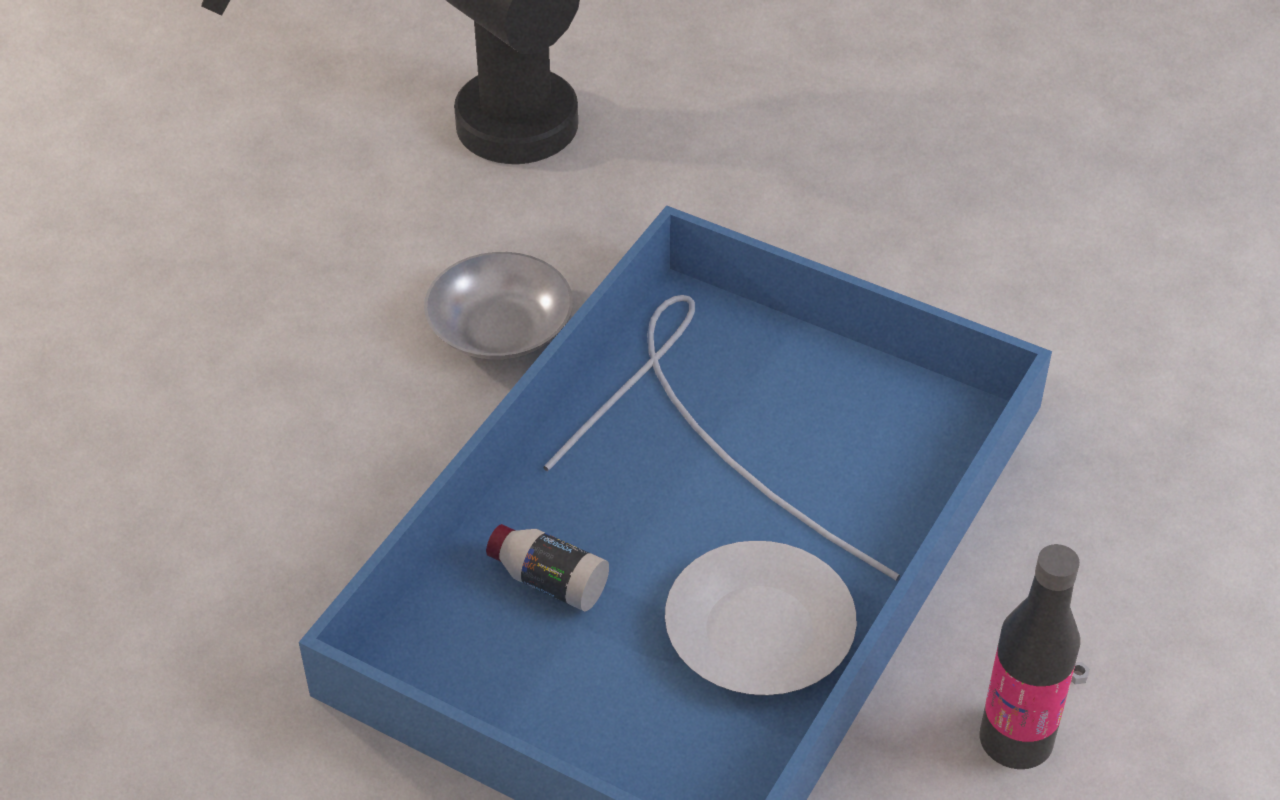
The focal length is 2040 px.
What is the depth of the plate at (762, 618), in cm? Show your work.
True size: about 15.9 cm
Opposite edges: (665, 618), (855, 618)
Apparent size = 855 - 665 = 190 px
Depth = focal length * true size / apparent size = 2040 * 15.9 / 190 = 170.7 cm
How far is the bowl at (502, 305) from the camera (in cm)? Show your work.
True size: about 14.2 cm
Opposite edges: (424, 305), (572, 305)
Apparent size = 572 - 424 = 148 px
Depth = focal length * true size / apparent size = 2040 * 14.2 / 148 = 195.7 cm
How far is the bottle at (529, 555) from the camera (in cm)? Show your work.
True size: about 10.6 cm
Opposite edges: (490, 537), (602, 589)
Apparent size = sqrt((602 - 490)^2 + (589 - 537)^2) = 123 px
Depth = focal length * true size / apparent size = 2040 * 10.6 / 123 = 175.8 cm
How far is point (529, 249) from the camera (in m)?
2.045
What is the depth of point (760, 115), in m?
2.188
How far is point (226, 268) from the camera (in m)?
2.027
